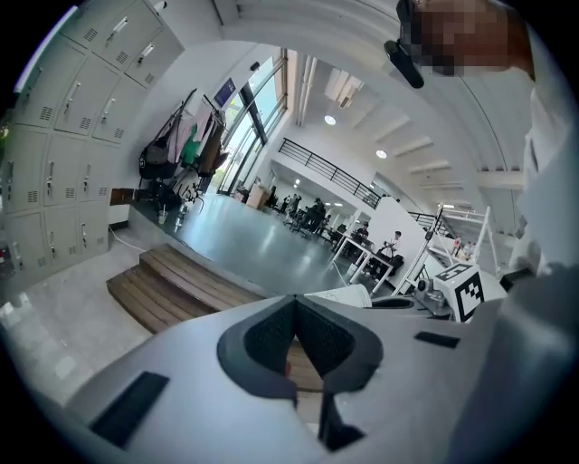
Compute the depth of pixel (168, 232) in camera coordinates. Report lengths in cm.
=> 112.4 cm.
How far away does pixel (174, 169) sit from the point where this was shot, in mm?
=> 1294 mm.
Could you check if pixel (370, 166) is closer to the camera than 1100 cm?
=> Yep.
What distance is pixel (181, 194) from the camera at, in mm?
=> 1624 mm.
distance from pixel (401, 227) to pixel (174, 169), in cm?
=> 699.0 cm.
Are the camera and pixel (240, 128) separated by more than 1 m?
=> Yep.
